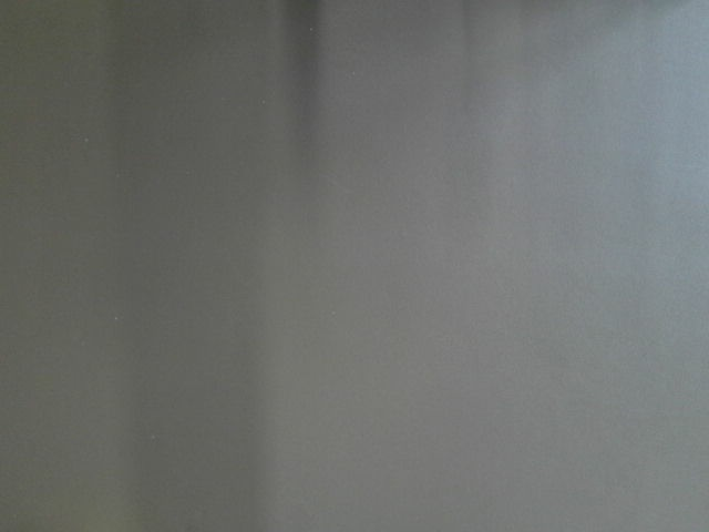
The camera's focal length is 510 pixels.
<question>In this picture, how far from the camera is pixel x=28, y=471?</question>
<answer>34.4 centimeters</answer>
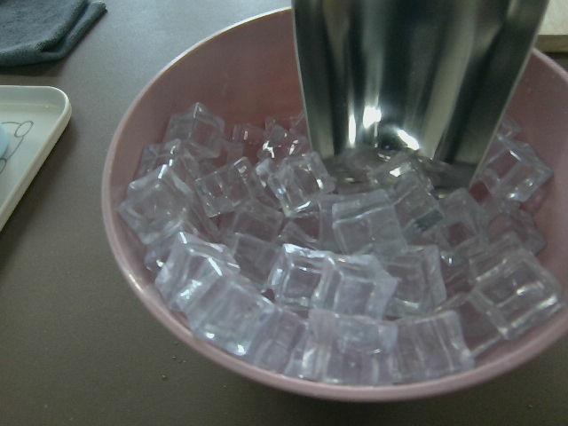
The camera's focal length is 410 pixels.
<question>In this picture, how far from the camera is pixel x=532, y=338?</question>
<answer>12.3 centimeters</answer>
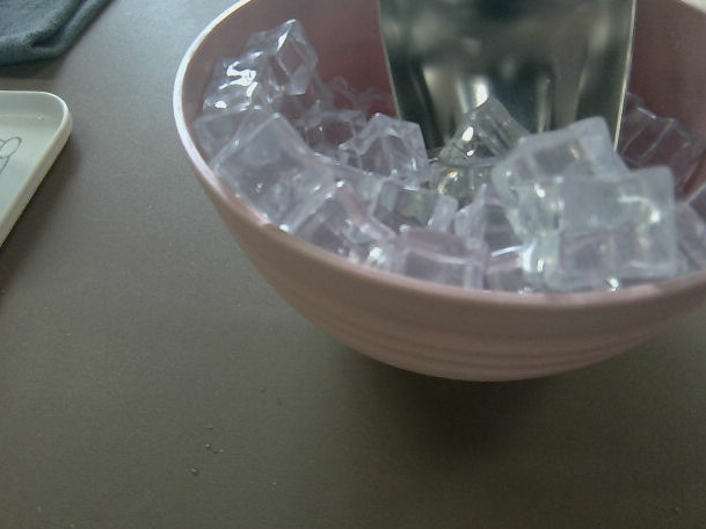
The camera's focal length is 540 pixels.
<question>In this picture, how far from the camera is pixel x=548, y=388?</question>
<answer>21.9 centimeters</answer>
